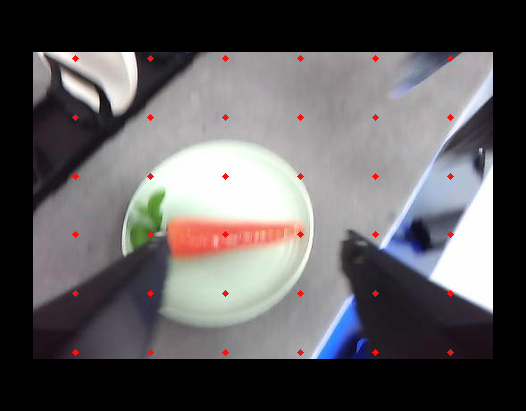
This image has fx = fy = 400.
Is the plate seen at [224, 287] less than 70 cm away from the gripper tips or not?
yes
